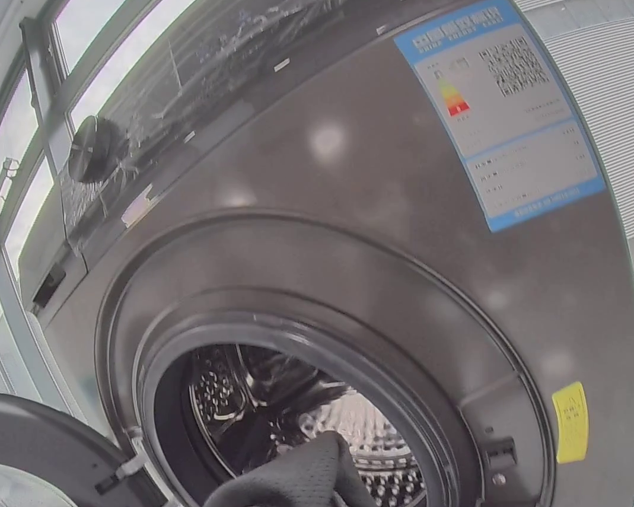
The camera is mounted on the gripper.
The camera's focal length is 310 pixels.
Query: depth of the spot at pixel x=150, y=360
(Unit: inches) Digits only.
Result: 10.0
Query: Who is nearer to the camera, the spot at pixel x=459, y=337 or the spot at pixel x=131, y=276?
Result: spot at pixel x=459, y=337
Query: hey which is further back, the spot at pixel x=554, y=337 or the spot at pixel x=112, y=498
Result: spot at pixel x=112, y=498
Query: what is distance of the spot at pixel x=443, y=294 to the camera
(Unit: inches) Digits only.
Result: 6.3
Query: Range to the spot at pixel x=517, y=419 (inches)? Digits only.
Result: 5.9
